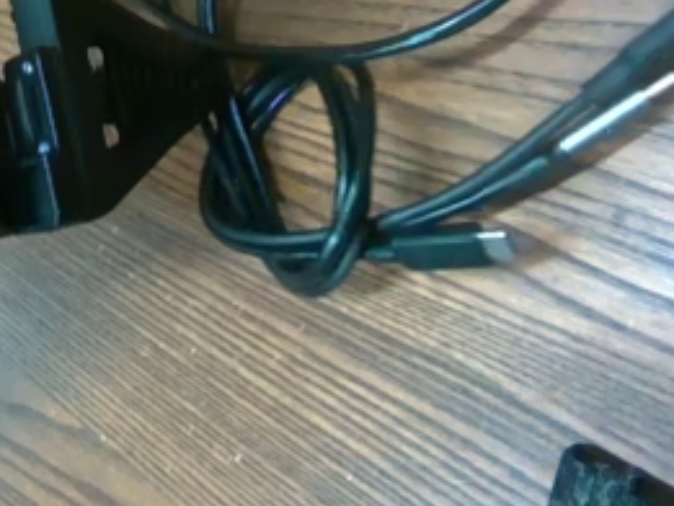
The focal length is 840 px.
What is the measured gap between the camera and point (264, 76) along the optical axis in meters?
0.27

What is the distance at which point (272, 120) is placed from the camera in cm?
27.5

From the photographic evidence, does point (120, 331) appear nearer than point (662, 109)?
No

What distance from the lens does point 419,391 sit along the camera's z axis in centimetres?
24.7

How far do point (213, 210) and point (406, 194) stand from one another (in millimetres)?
61

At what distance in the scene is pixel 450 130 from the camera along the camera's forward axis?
242 mm

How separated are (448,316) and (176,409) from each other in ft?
0.36

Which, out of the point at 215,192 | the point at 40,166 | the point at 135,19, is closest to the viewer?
the point at 40,166

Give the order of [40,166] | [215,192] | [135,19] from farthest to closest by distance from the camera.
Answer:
[215,192] > [135,19] > [40,166]

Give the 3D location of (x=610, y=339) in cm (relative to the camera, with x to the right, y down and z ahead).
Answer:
(6.3, 2.0, 22.0)

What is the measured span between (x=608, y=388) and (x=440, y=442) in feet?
0.15

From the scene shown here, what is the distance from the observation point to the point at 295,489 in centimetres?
27.0

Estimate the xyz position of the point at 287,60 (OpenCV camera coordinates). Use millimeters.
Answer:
(-15, -60, 262)

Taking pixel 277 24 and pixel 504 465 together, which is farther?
pixel 277 24

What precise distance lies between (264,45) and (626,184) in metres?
0.12

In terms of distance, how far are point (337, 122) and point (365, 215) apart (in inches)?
1.14

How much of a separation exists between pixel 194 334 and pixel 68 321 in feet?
0.23

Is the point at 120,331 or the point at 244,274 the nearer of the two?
the point at 244,274

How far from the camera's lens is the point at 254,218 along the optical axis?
26.6 centimetres

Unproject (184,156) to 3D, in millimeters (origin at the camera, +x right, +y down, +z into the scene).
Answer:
(-55, -35, 298)

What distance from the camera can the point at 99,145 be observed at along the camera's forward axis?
0.21 m

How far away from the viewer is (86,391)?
327 millimetres

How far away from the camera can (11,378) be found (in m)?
0.36
